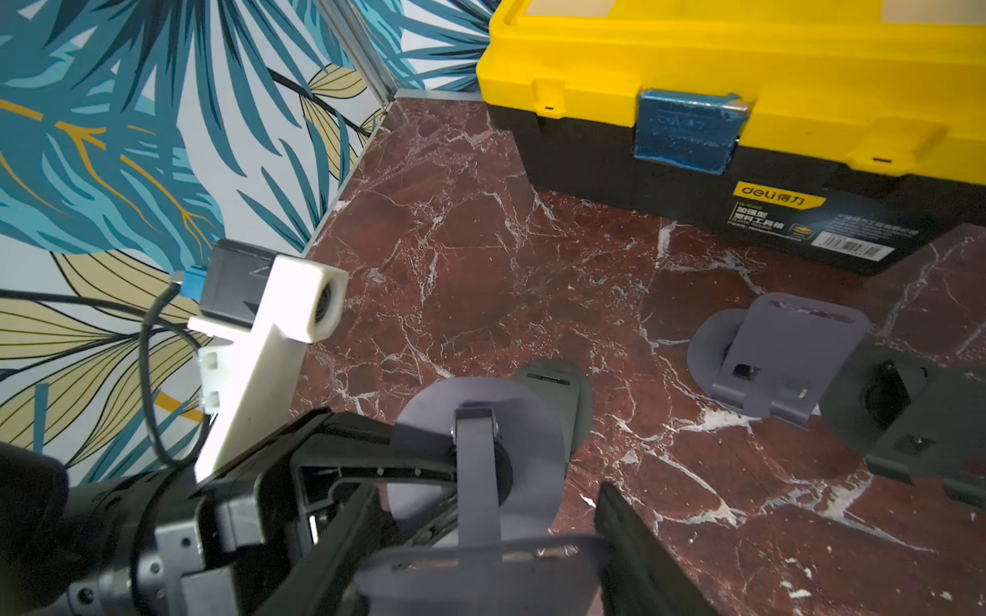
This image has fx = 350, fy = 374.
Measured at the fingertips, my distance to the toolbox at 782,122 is 255 millimetres.
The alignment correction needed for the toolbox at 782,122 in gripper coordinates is 174 millimetres to the right and 86 millimetres up.
